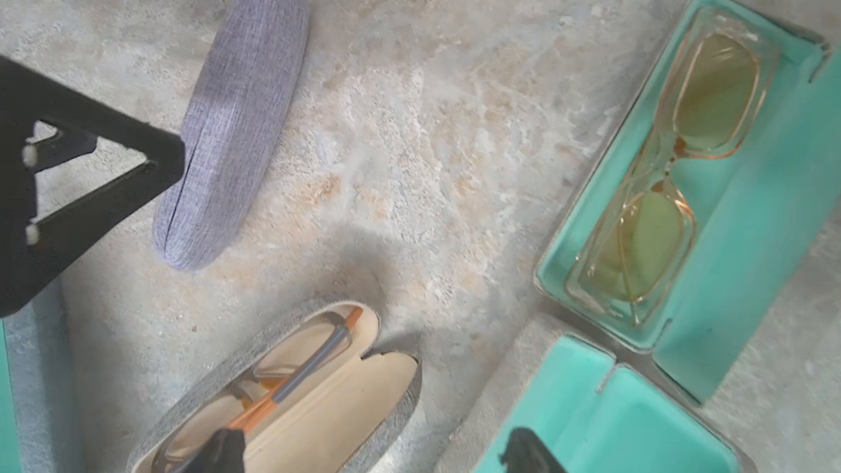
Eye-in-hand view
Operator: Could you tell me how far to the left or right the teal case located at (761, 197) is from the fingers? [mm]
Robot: Around 170 mm to the right.
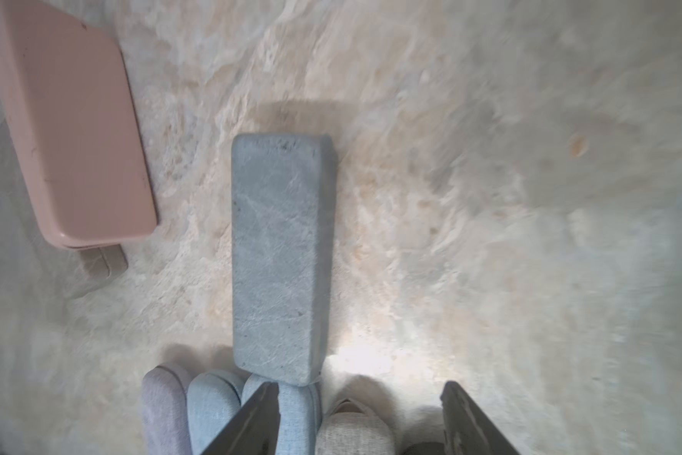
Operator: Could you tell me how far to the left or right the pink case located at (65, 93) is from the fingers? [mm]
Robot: Around 226 mm to the left.
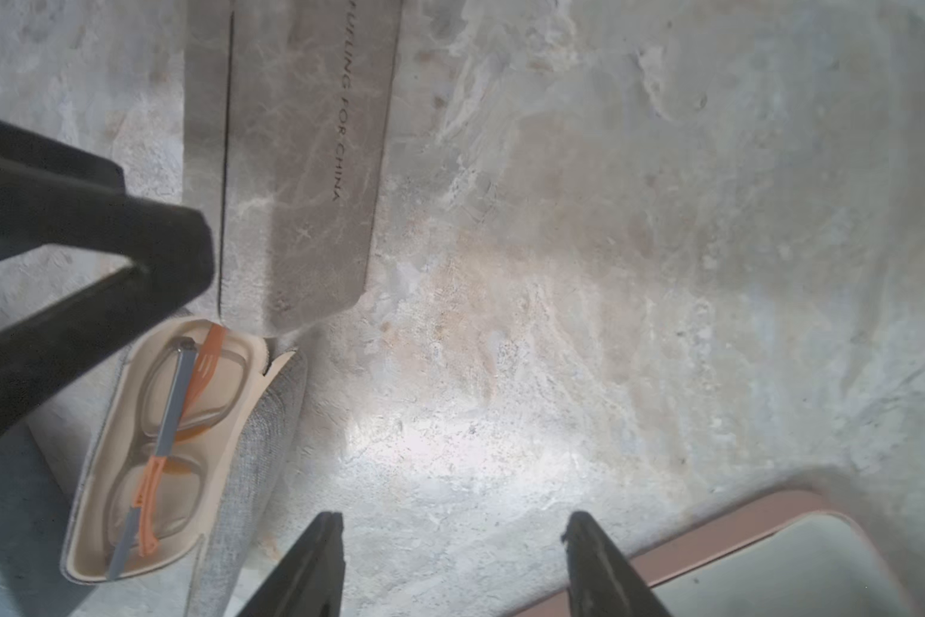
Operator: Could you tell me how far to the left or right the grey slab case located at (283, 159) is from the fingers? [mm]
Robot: Around 52 mm to the left.
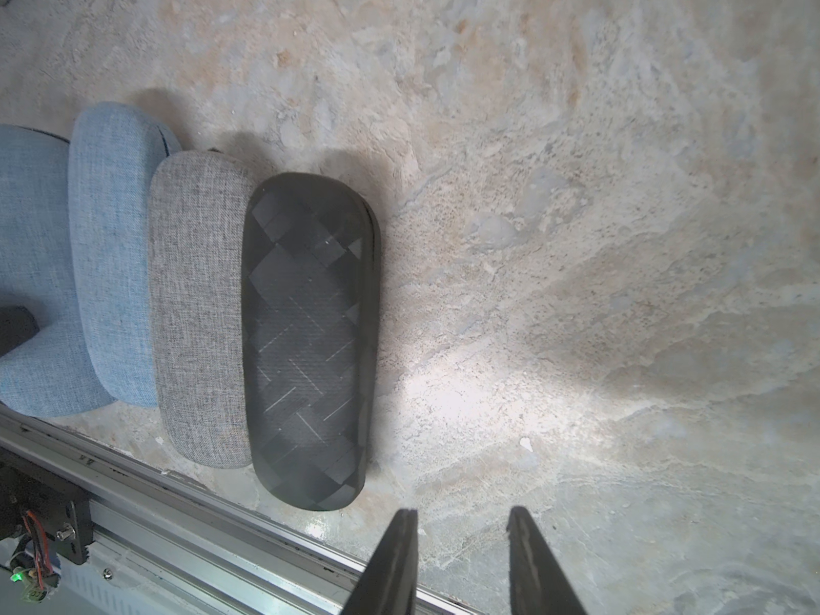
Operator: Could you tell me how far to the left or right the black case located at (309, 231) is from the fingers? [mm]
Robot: Around 67 mm to the left.
